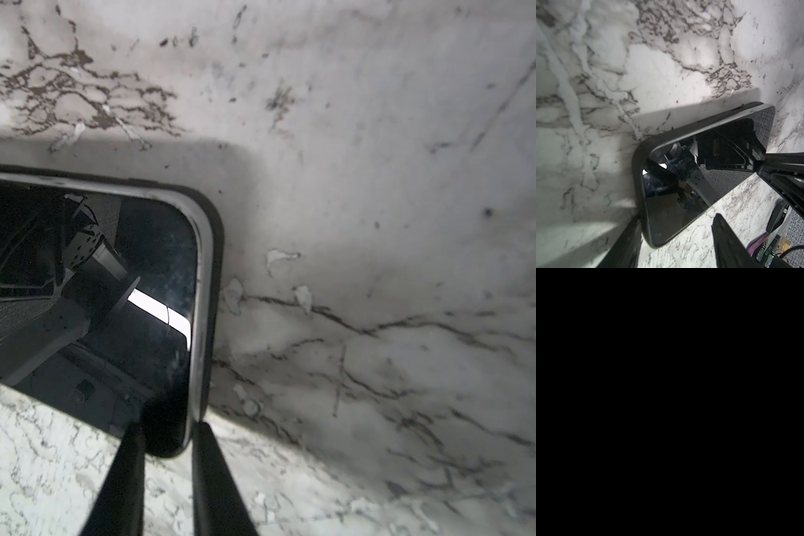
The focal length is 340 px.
the spot at pixel (x=299, y=505) z-depth: 11 centimeters
measured distance the spot at pixel (x=454, y=308) to the spot at pixel (x=523, y=171): 3 centimeters
the spot at pixel (x=454, y=308) distance from viewpoint: 9 centimeters
the spot at pixel (x=21, y=73) camera range: 9 centimeters
3D dist the spot at pixel (x=21, y=73) to the spot at pixel (x=263, y=321): 11 centimeters
distance camera to the spot at pixel (x=523, y=171): 9 centimeters
the spot at pixel (x=504, y=58) depth estimate: 8 centimeters
